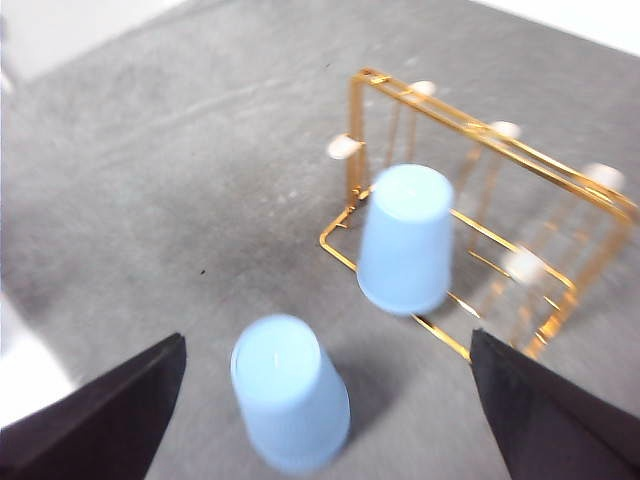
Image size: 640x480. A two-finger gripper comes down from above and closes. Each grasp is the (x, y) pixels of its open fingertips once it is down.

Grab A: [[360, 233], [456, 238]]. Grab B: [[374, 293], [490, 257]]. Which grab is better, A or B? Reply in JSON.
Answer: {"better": "A", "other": "misses"}

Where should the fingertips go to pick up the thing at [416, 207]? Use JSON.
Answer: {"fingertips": [[354, 223], [463, 236]]}

